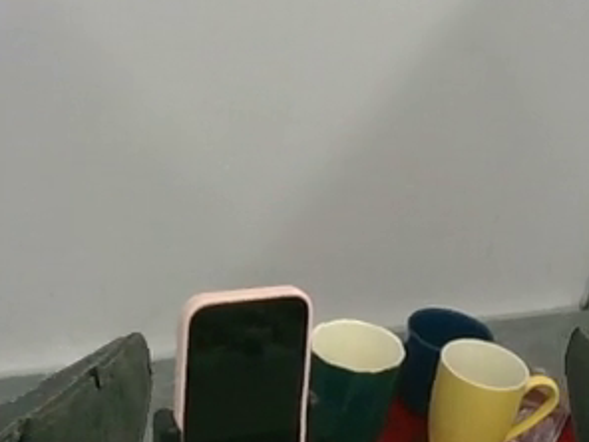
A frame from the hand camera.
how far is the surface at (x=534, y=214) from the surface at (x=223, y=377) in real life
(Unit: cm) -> Around 68.6 centimetres, point to point.
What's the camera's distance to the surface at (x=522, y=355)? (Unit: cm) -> Depth: 92.9 centimetres.
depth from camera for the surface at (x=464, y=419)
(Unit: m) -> Its depth is about 0.670 metres.
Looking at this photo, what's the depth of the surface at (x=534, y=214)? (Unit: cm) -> About 100.5 centimetres from the camera.
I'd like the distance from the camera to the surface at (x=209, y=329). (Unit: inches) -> Somewhere near 16.3 inches.
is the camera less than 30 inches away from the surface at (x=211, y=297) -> Yes.
